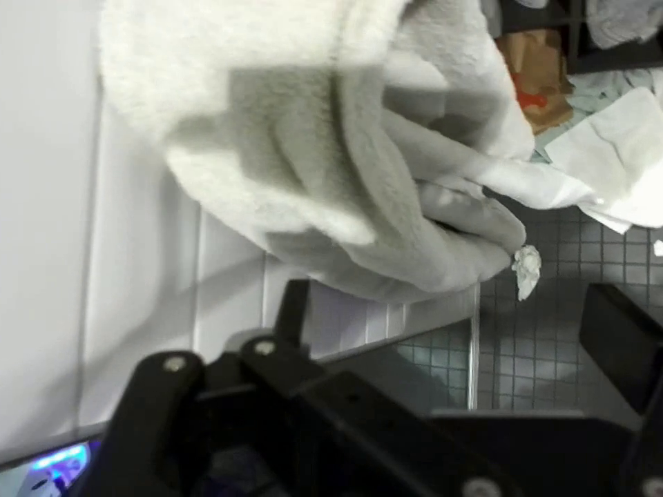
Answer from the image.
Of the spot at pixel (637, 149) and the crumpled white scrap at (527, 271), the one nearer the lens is the spot at pixel (637, 149).
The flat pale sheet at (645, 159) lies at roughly forty-eight inches from the camera.
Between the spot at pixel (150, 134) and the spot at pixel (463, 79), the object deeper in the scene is the spot at pixel (463, 79).
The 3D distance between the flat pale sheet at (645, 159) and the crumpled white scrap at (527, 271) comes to sixteen inches.
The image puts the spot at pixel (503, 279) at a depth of fifty-seven inches.
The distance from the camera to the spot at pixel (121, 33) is nine inches.
